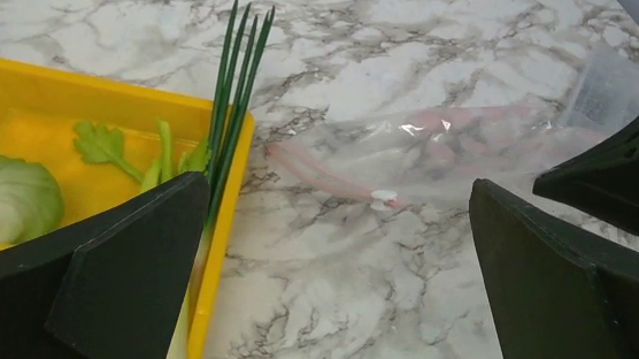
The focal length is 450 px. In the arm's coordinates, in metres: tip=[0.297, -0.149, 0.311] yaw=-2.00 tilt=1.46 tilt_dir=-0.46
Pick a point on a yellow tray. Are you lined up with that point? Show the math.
Yellow tray: pixel (35, 105)
Going straight down, the gripper lands at: (260, 336)
Error right in the picture ≈ -0.235 m
Error up in the picture ≈ 0.192 m
Picture right, in the arm's axes = (cos(yaw), sin(yaw)) = (cos(-2.00), sin(-2.00)) = (-0.416, -0.909)
Picture up, in the arm's axes = (-sin(yaw), cos(yaw)) = (0.909, -0.416)
Move = error right · picture right + error up · picture up = -0.235 · (-0.416, -0.909) + 0.192 · (0.909, -0.416) = (0.272, 0.134) m
Goal = tip + move = (0.297, -0.149) + (0.272, 0.134) = (0.569, -0.015) m
Distance to move = √(0.272² + 0.134²) = 0.303 m
Lined up (within 0.02 m)? 0.303 ≥ 0.02, so no
